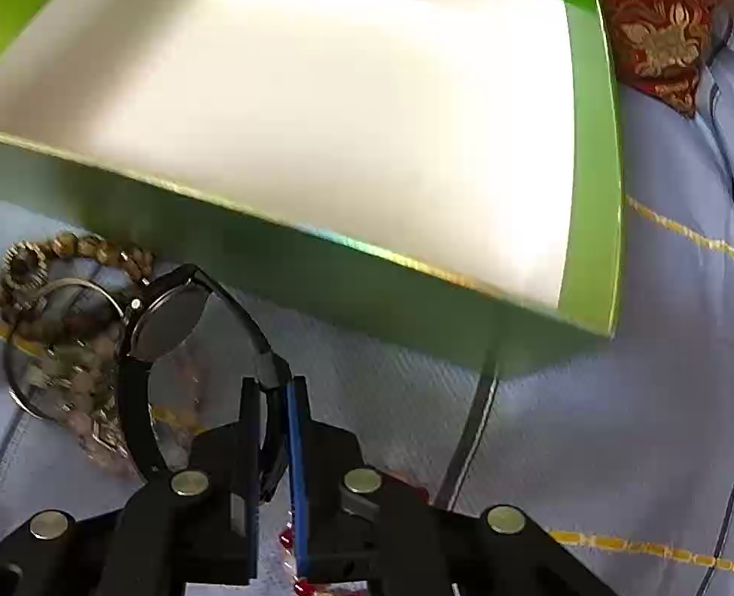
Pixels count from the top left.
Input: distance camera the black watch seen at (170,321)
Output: 12.9 centimetres
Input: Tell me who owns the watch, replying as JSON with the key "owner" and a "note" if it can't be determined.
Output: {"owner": null, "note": "The photo can't show who owns the watch."}
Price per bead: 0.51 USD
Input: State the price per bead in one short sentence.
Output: The price per bead is 0.51 USD.
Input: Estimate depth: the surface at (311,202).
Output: 18.6 centimetres
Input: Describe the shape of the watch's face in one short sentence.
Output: The watch's face is round.
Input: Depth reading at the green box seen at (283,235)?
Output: 11.1 centimetres
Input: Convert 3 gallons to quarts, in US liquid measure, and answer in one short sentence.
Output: Three US gallons is 12 quarts.
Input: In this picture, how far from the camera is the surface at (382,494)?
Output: 8.0 centimetres
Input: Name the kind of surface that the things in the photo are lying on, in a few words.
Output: A bluish-grey cloth with yellow stripes
